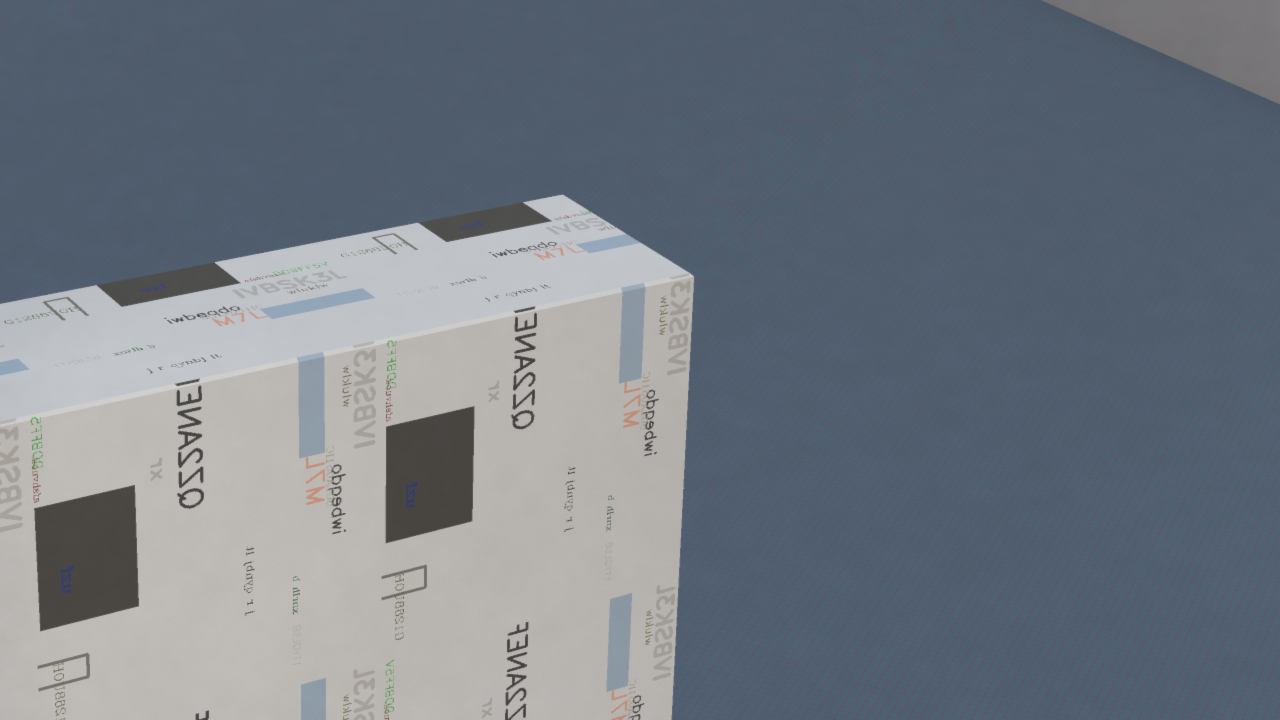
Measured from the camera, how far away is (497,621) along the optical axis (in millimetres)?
710

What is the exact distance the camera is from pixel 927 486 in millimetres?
3020

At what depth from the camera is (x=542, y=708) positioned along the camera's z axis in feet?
2.389

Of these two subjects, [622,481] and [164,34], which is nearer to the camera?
[622,481]

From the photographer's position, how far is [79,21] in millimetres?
4257

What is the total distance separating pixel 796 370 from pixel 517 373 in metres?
2.586

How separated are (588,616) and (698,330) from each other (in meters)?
2.630

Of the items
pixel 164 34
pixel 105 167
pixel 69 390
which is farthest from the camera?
pixel 164 34

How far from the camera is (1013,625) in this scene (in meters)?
2.766

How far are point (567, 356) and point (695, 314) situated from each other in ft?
8.866

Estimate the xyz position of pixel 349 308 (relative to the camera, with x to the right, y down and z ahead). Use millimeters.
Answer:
(-65, -12, 677)

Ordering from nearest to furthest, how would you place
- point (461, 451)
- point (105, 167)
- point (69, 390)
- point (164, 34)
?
point (69, 390), point (461, 451), point (105, 167), point (164, 34)

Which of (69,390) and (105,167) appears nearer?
(69,390)

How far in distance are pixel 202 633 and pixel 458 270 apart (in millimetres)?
104

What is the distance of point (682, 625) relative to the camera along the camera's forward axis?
2742mm

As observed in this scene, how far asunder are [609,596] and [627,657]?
0.064 feet

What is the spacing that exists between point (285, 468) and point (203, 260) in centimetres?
285.5

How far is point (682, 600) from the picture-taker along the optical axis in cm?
278.5

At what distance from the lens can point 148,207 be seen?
3.623 metres

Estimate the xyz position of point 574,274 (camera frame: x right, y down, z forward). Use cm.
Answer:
(-1.5, -2.0, 70.0)

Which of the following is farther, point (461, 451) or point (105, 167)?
point (105, 167)

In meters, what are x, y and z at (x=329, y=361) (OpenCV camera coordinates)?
(-0.068, 0.000, 0.656)

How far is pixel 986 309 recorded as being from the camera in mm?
3439
